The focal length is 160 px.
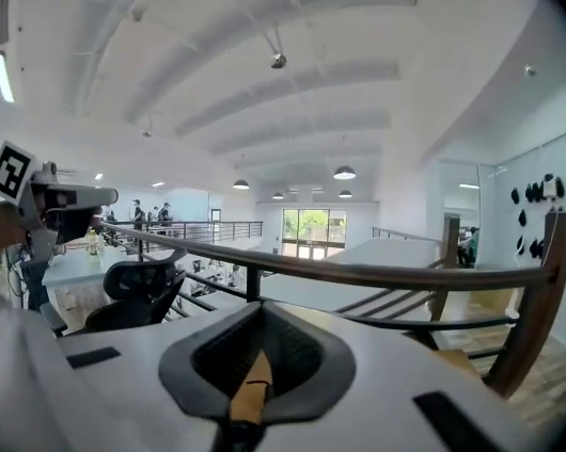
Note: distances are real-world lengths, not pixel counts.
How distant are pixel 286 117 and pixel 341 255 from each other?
3254mm

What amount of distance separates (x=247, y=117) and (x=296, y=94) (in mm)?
1326

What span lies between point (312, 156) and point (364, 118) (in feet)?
6.468

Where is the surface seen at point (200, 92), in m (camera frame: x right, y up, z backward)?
(-1.457, 2.446, -2.163)

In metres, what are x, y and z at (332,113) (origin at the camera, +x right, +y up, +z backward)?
(1.142, 2.457, -3.061)

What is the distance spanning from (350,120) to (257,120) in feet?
7.237

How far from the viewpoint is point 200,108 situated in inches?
103.40

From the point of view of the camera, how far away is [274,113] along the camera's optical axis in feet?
10.241

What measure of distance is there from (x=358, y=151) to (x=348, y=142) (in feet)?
1.795

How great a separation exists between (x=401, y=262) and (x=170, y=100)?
4447mm

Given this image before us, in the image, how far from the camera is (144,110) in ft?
6.730

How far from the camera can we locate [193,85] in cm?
196.2

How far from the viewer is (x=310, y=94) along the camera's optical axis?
249.9 centimetres

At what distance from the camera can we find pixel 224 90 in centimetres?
227.1

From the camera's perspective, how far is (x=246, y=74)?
1978mm

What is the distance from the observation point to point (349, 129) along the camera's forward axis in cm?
331.8

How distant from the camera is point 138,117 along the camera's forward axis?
2.167 metres

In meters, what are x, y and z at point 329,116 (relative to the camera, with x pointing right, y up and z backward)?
(1.101, 2.463, -3.189)
